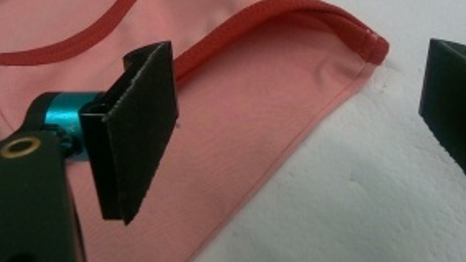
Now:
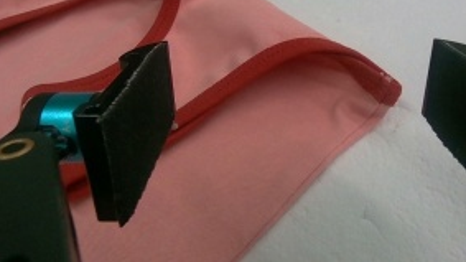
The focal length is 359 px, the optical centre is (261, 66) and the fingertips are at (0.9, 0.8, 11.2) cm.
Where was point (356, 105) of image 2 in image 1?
[342, 65]
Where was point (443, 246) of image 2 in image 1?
[433, 205]
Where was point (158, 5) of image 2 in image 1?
out of view
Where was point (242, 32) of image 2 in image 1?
out of view
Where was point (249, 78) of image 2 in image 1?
[228, 40]
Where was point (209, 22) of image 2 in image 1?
out of view
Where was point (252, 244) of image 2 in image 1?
[235, 212]
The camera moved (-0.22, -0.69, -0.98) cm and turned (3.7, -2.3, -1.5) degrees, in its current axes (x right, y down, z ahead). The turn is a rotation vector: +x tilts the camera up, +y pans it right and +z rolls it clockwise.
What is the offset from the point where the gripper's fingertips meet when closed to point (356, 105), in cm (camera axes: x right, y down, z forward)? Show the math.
In image 1: (342, 65)
Lens distortion: small
Corrected for the turn = (342, 65) rotated by (-3.7, 2.3, 1.5) degrees = (357, 91)
Disparity in y = 91 - 105 = -14 px
Pixels from centre = 91 - 66 = 25 px
Depth = (focal length × move down - pixels from centre × move ahead) / disparity = (359 × (-0.69) - 25 × (-0.98)) / (-14) = (-247.71 - (-24.5)) / (-14) = -223.21 / (-14) = 15.9 cm
Right of the camera = (x - centre x) × depth / focal length = (356 - 261) × 15.9 / 359 = 4.2 cm
Down from the camera = (y - centre y) × depth / focal length = (105 - 66) × 15.9 / 359 = 1.7 cm
From the fingertips = (right, down, depth) - fingertips = (4.2, 1.7, 15.9) - (0.9, 0.8, 11.2) = (3.3, 0.9, 4.7) cm
Between the fingers? no
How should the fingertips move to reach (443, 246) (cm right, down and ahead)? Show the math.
In image 1: (433, 205)
Lens distortion: small
Corrected for the turn = (433, 205) rotated by (-3.7, 2.3, 1.5) degrees = (452, 241)
Disparity in x = 452 - 443 = 9 px, too small to triangulate
Estimated depth ≈ 11.9 cm
Right of the camera = (x - centre x) × depth / focal length = (443 - 261) × 11.9 / 359 = 6.0 cm
Down from the camera = (y - centre y) × depth / focal length = (246 - 66) × 11.9 / 359 = 6.0 cm
From the fingertips = (right, down, depth) - fingertips = (6.0, 6.0, 11.9) - (0.9, 0.8, 11.2) = (5.1, 5.2, 0.7) cm
Between the fingers? no
